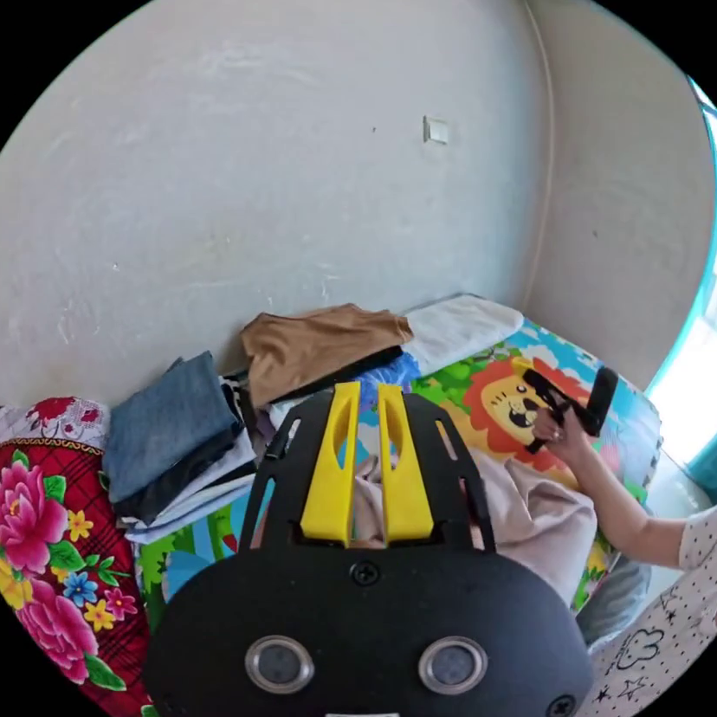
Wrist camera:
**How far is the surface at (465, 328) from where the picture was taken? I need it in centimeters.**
Approx. 77.9 centimeters.

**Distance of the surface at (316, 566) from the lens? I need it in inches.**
Approx. 1.7 inches.

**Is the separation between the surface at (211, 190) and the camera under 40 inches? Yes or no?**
Yes.

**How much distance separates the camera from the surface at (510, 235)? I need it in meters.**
Approx. 1.141 meters.

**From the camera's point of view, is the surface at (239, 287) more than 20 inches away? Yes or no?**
Yes.

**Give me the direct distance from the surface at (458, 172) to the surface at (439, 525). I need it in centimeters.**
Approx. 115.3 centimeters.

